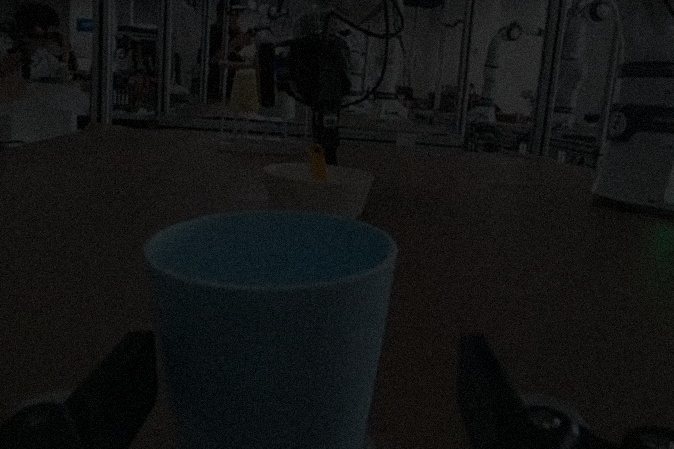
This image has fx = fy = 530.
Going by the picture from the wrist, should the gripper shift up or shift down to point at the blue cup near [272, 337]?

up

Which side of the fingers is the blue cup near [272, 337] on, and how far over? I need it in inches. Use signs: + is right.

-0.3

